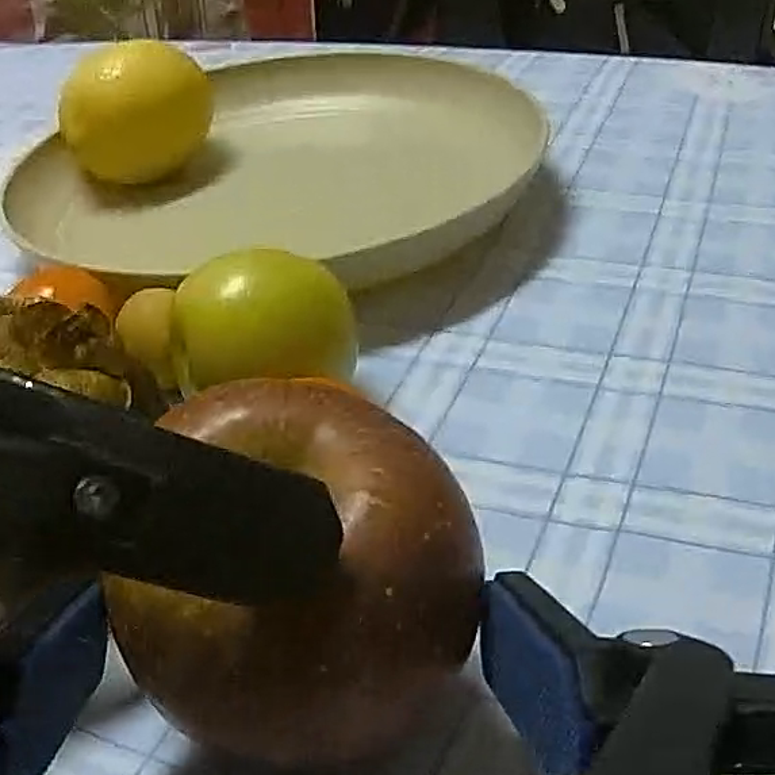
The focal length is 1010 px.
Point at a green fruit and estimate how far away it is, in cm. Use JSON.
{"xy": [253, 314], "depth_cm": 22.9}
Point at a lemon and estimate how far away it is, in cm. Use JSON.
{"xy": [133, 112], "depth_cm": 35.8}
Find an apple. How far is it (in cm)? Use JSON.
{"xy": [313, 680], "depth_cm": 12.2}
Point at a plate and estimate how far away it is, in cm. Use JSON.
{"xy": [365, 161], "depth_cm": 37.0}
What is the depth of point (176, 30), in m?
1.197
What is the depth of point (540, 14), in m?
1.162
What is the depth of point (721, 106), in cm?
39.6
